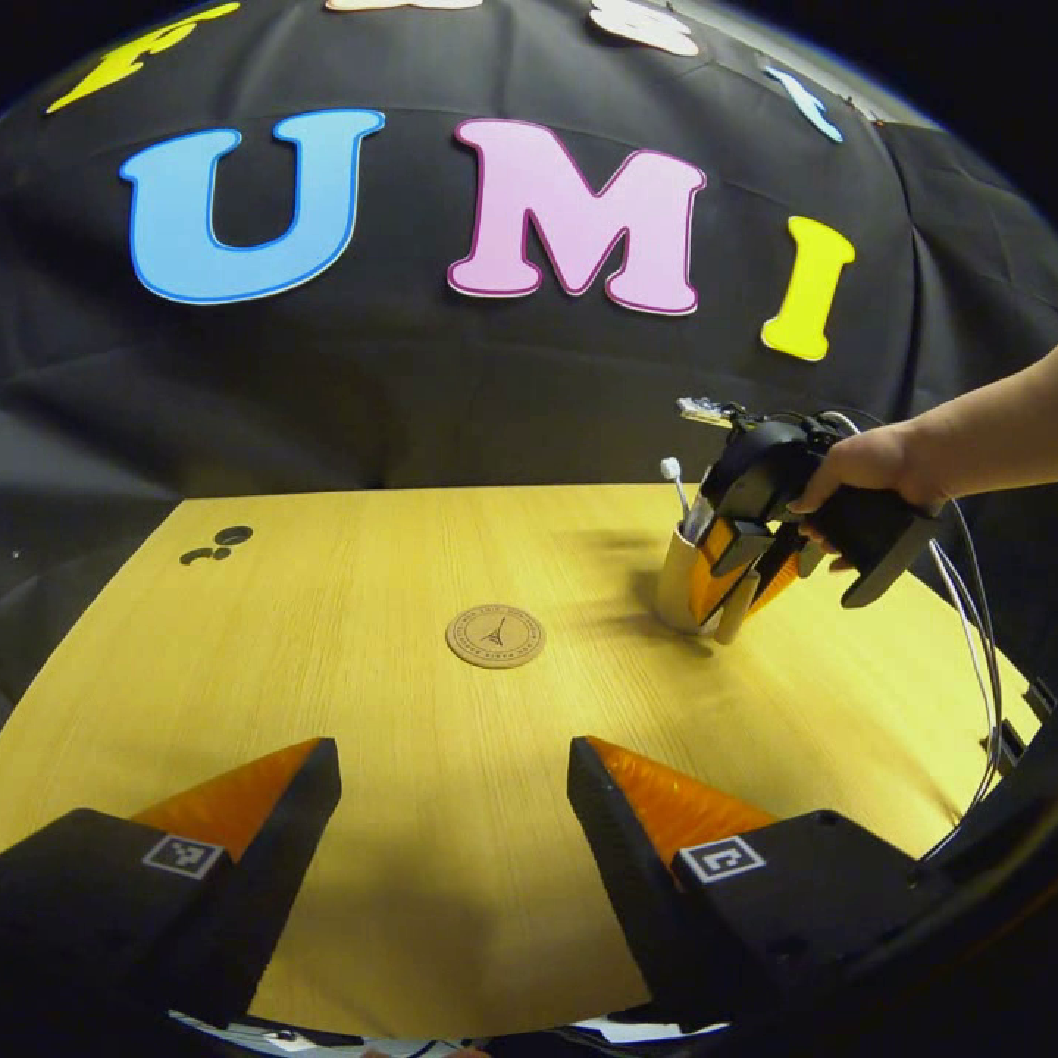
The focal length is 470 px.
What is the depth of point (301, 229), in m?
0.41
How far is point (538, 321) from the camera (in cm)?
53.9
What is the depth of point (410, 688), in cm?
36.0
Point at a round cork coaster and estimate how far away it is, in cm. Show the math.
Pixel: (495, 634)
Edges: (447, 636), (542, 636)
Apparent size = 542 - 447 = 95 px
Actual size: about 8.8 cm
Depth = focal length * actual size / apparent size = 470 * 8.8 / 95 = 43.5 cm
